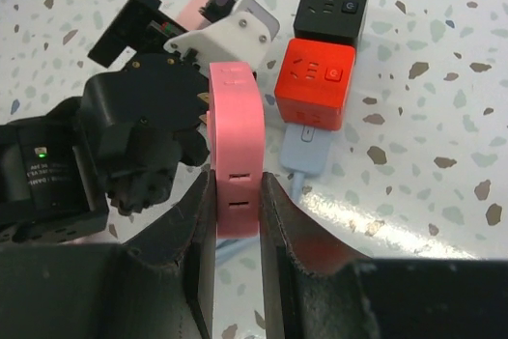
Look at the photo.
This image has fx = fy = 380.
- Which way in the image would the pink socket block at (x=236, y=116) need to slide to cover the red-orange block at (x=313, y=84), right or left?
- Right.
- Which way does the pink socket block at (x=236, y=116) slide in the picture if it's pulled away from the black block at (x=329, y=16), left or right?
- Left.
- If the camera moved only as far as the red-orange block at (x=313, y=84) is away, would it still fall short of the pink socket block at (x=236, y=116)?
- No.
